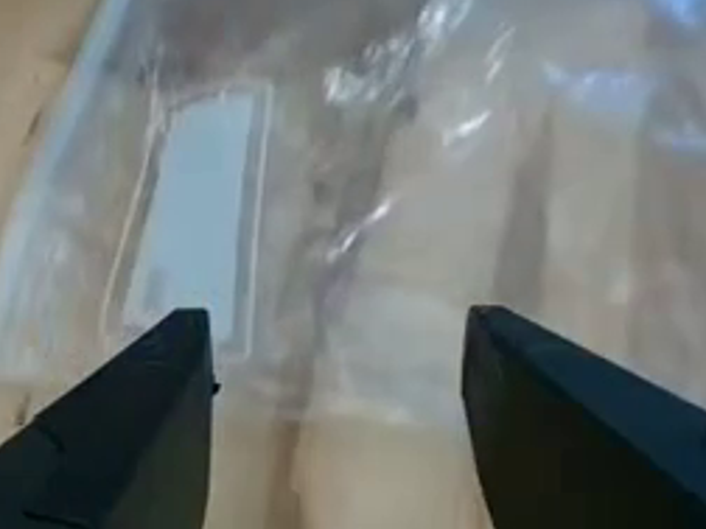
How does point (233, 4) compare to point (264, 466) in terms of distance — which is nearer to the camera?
point (264, 466)

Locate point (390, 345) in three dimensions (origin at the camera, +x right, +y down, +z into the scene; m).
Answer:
(0.006, 0.015, 0.169)

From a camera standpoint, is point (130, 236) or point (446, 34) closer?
point (130, 236)

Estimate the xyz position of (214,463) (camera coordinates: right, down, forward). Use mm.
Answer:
(-24, 33, 151)

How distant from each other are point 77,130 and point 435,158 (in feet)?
0.245

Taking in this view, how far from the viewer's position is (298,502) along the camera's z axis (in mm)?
151

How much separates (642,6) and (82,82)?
0.137 metres

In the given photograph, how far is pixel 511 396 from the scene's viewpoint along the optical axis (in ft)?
0.303

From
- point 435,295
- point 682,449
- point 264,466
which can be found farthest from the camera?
point 435,295

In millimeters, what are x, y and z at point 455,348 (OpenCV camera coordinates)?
(18, 15, 171)

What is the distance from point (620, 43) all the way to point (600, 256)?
0.202 feet

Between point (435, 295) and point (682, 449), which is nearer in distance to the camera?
point (682, 449)

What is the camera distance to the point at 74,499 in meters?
0.062

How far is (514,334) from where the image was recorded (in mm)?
99

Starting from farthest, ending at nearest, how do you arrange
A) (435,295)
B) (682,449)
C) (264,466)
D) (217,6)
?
(217,6)
(435,295)
(264,466)
(682,449)

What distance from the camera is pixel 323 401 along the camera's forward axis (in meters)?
0.161

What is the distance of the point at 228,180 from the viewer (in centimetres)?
18.0

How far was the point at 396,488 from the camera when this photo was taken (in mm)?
156

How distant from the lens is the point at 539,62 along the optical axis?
0.212m

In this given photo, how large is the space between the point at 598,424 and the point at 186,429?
0.119 ft

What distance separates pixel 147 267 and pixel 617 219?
0.315 feet

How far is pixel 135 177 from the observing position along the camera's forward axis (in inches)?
6.94
